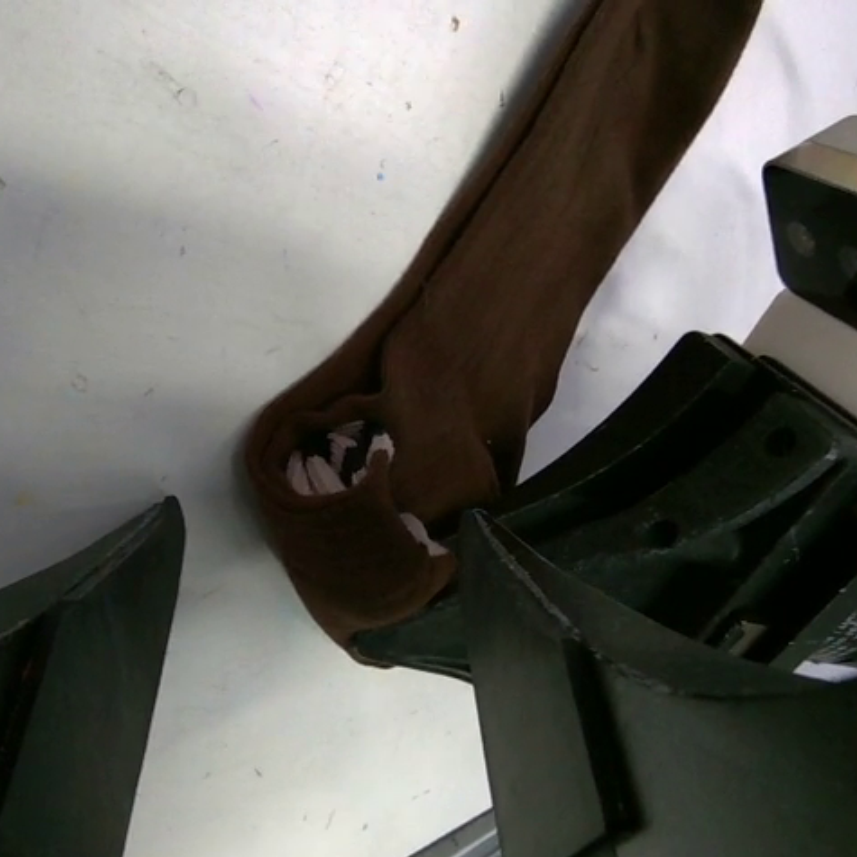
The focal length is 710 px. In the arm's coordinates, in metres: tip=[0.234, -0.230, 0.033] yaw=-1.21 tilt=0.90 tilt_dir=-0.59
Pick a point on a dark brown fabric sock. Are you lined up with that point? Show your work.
Dark brown fabric sock: pixel (451, 365)
Where the gripper would land, going straight down: (274, 497)
Error right in the picture ≈ 0.066 m
Error up in the picture ≈ 0.017 m
Picture right, in the arm's axes = (cos(yaw), sin(yaw)) = (cos(-1.21), sin(-1.21)) = (0.353, -0.936)
Picture up, in the arm's axes = (-sin(yaw), cos(yaw)) = (0.936, 0.353)
Move = error right × picture right + error up × picture up = 0.066 × (0.353, -0.936) + 0.017 × (0.936, 0.353) = (0.039, -0.056) m
New position = tip + move = (0.234, -0.230) + (0.039, -0.056) = (0.273, -0.286) m
Distance to move = √(0.039² + (-0.056)²) = 0.068 m
Lined up (within 0.02 m)? 0.068 ≥ 0.02, so no
